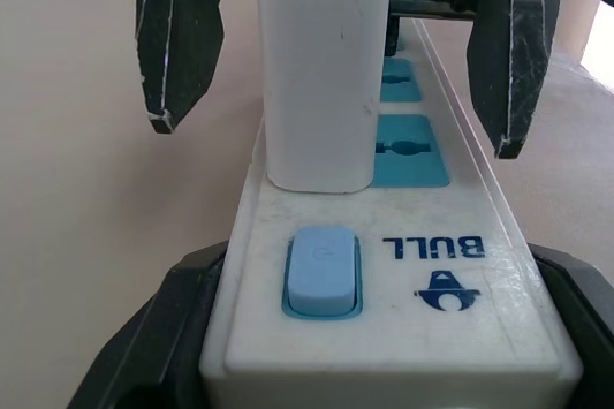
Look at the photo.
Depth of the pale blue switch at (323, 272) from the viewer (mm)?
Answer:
74mm
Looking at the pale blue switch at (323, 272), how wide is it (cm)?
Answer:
1.1cm
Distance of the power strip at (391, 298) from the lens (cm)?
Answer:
7.5cm
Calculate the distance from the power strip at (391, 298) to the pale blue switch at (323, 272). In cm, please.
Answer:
1.2cm
